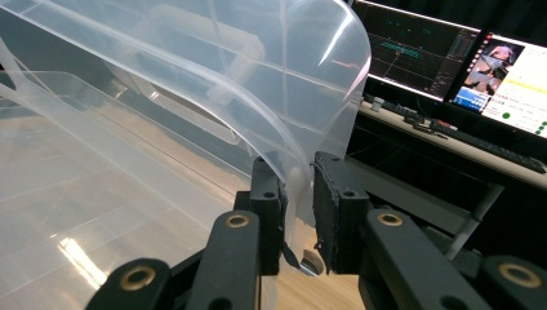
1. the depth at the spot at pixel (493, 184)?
Close to 938 millimetres.
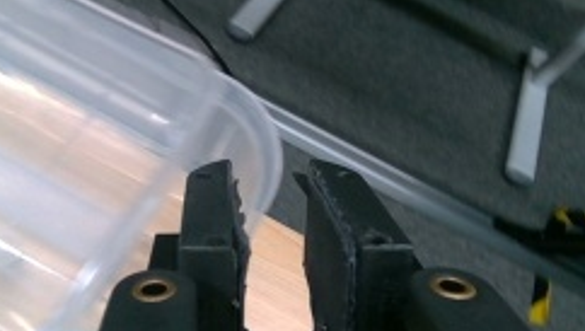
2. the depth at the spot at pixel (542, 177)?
Close to 1423 millimetres.
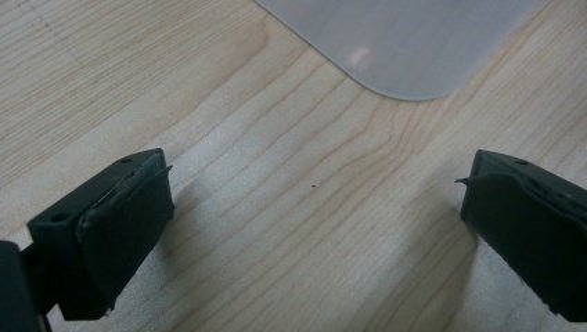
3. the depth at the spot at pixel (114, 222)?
Close to 61 millimetres.
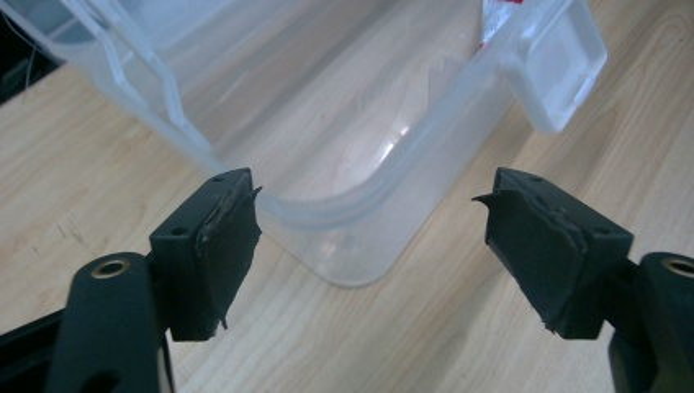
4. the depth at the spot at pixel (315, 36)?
Close to 336 millimetres.
